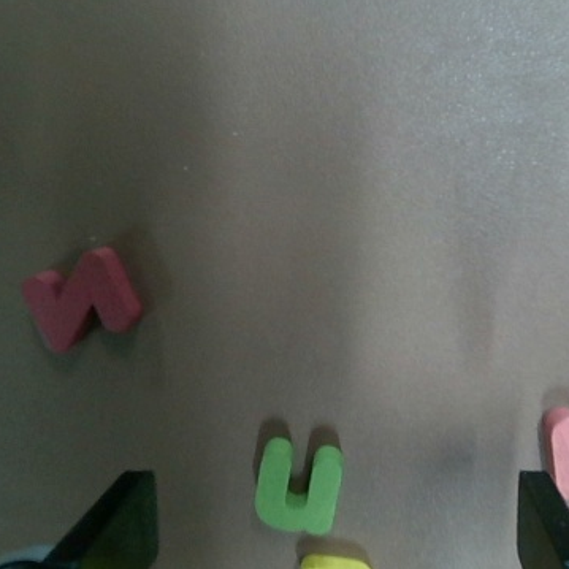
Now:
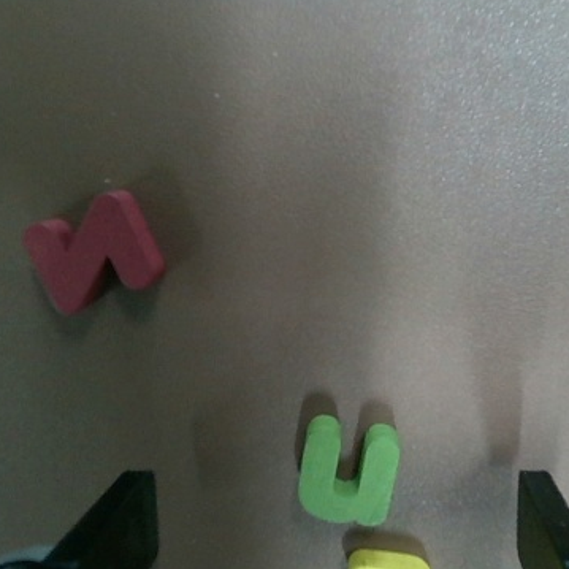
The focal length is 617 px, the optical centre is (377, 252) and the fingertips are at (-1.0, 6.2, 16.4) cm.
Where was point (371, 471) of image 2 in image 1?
[318, 487]
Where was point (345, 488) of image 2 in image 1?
[296, 501]
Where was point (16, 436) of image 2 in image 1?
[13, 455]
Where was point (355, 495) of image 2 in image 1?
[304, 507]
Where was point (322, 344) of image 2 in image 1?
[279, 376]
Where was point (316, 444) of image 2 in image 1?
[270, 463]
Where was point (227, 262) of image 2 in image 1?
[196, 307]
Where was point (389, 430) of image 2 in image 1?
[334, 451]
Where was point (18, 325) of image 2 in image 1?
[15, 360]
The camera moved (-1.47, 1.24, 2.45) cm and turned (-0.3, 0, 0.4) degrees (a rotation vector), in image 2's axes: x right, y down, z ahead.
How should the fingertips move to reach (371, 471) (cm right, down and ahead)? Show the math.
In image 1: (318, 487)
Lens distortion: small
With the camera's turn undone = (318, 487) rotated by (0.3, 0, -0.4) degrees = (320, 484)
Shift in x = 320 - 371 = -51 px
Pixels from centre = 320 - 377 = -57 px
Depth = (focal length * move right - pixels from centre * move ahead) / shift = (617 * (-1.47) - (-57) * 2.45) / (-51) = (-906.99 - (-139.65)) / (-51) = -767.34 / (-51) = 15.0 cm
Right of the camera = (x - centre x) * depth / focal length = (371 - 377) * 15.0 / 617 = -0.1 cm
Down from the camera = (y - centre y) * depth / focal length = (471 - 252) * 15.0 / 617 = 5.3 cm
Offset = (right, down, depth) - fingertips = (-0.1, 5.3, 15.0) - (-1.0, 6.2, 16.4) = (0.9, -0.9, -1.4) cm
If I closed now, would that point be between the fingertips? yes
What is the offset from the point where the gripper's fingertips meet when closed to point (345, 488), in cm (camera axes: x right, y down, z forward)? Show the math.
In image 1: (296, 501)
Lens distortion: small
With the camera's turn undone = (296, 501) rotated by (0.3, 0, -0.4) degrees = (298, 498)
Shift in x = 298 - 345 = -47 px
Pixels from centre = 298 - 377 = -79 px
Depth = (focal length * move right - pixels from centre * move ahead) / shift = (617 * (-1.47) - (-79) * 2.45) / (-47) = (-906.99 - (-193.55)) / (-47) = -713.44 / (-47) = 15.2 cm
Right of the camera = (x - centre x) * depth / focal length = (345 - 377) * 15.2 / 617 = -0.8 cm
Down from the camera = (y - centre y) * depth / focal length = (488 - 252) * 15.2 / 617 = 5.8 cm
Offset = (right, down, depth) - fingertips = (-0.8, 5.8, 15.2) - (-1.0, 6.2, 16.4) = (0.2, -0.4, -1.2) cm
If I closed now, would that point be between the fingertips? yes
